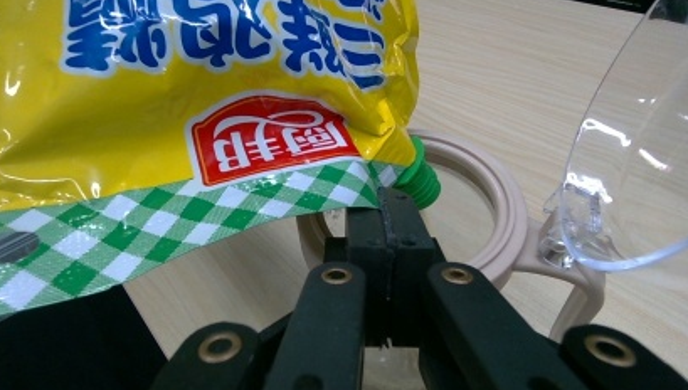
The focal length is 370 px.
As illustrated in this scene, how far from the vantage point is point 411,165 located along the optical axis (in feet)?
0.406

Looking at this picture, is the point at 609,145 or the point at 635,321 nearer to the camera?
the point at 609,145

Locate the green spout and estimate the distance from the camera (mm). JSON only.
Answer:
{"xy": [419, 182], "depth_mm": 127}

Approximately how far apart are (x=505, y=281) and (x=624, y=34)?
0.444 m

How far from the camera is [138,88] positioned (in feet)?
0.289

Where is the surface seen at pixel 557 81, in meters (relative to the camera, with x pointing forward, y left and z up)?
(0.346, -0.204, 0.108)

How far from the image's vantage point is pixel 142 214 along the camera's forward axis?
0.285 feet

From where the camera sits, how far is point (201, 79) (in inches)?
3.64

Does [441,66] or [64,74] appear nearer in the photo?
[64,74]

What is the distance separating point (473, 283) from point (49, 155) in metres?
0.100

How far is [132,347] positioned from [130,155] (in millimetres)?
197

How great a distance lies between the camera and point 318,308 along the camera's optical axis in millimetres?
62

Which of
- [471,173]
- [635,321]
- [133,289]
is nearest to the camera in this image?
[471,173]

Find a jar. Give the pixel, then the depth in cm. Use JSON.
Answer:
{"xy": [498, 217], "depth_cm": 12.1}

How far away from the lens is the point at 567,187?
0.342 ft

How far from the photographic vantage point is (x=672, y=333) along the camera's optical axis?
0.180 metres

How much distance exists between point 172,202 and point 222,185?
1.3 cm

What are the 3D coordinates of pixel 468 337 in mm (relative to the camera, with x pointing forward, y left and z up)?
(55, -19, -22)

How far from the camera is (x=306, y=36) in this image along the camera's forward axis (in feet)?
0.384
